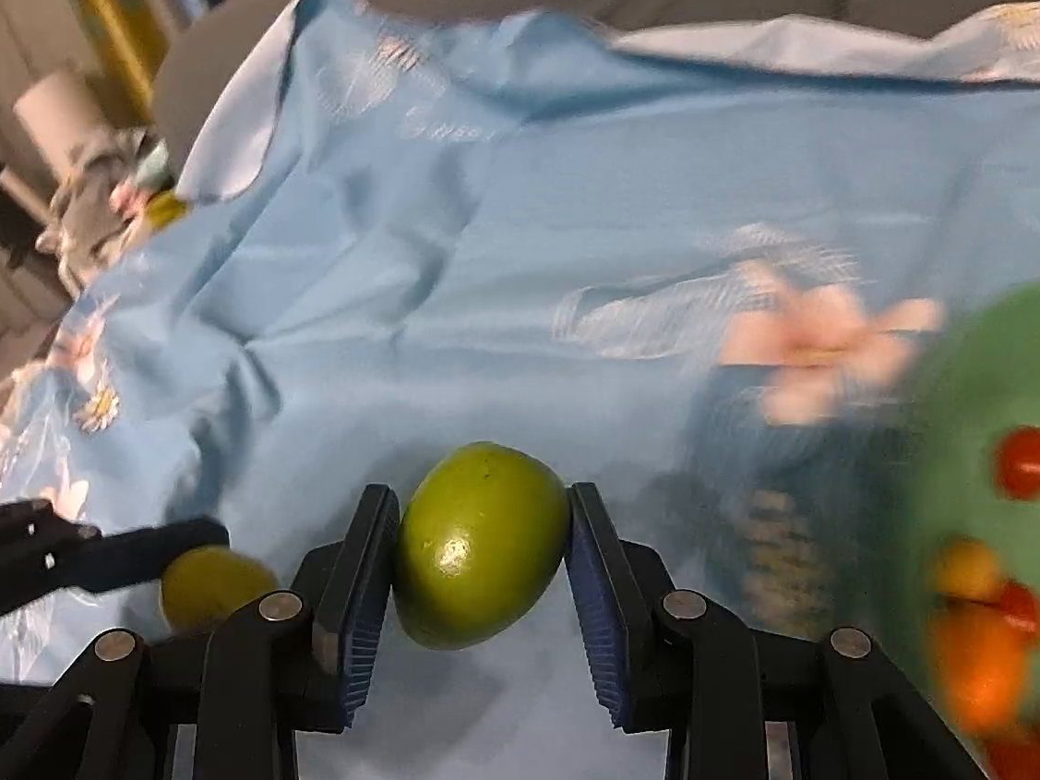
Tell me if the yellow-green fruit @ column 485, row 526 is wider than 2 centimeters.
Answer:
yep
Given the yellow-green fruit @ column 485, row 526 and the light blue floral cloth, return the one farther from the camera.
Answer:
the light blue floral cloth
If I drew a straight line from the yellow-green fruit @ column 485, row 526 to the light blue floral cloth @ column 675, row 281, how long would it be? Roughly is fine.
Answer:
20 centimeters
